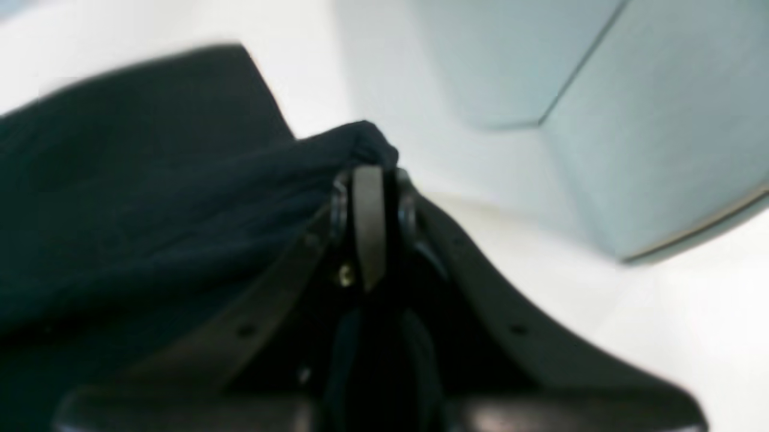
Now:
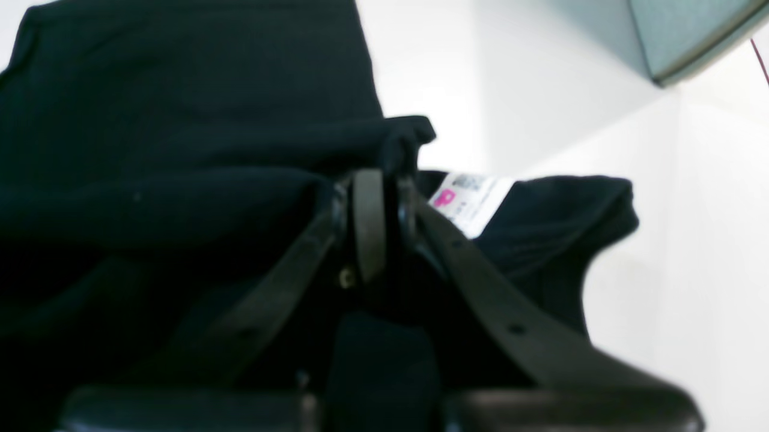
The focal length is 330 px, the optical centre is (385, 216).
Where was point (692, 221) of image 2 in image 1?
out of view
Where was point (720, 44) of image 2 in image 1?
[694, 237]
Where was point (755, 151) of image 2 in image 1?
out of view
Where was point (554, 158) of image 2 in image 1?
out of view
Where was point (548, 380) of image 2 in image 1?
on the gripper
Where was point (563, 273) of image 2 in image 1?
out of view
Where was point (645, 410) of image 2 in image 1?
on the gripper
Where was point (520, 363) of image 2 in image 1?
on the gripper
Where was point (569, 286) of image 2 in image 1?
out of view
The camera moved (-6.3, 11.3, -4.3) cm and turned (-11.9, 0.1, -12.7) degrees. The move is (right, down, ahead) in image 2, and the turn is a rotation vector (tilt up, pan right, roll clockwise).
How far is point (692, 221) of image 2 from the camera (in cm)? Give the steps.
In image 1: out of view, so can't triangulate
Estimated depth ≈ 20.8 cm
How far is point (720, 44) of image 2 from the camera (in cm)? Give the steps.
In image 1: (694, 237)
Lens distortion: too large to triangulate
Estimated depth ≈ 19.4 cm
